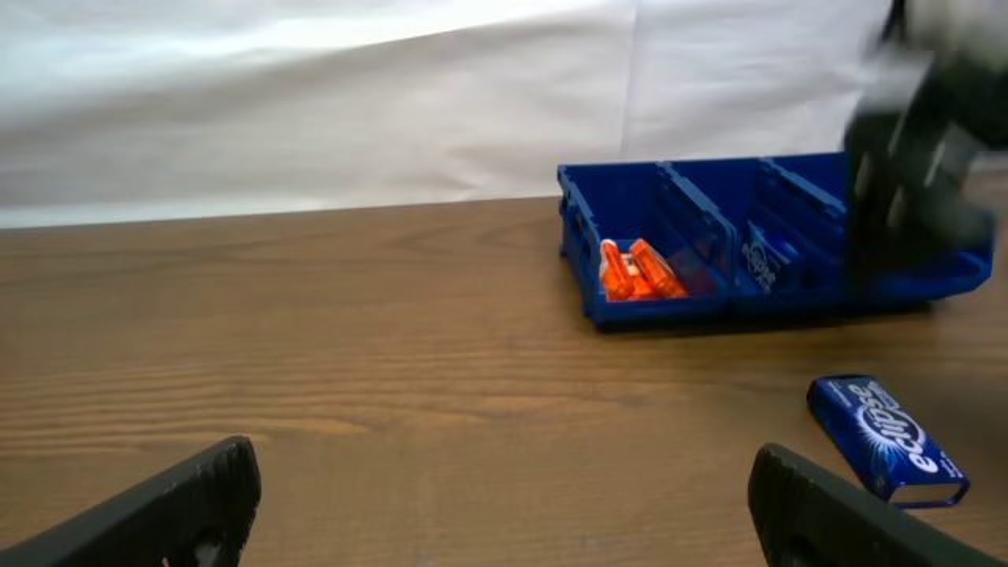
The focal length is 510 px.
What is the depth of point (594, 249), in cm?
36.4
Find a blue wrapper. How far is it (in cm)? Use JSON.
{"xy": [907, 473], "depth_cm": 25.5}
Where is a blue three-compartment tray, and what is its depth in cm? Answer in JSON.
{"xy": [741, 199], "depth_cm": 50.0}
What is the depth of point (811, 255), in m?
0.41
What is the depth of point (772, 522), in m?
0.08
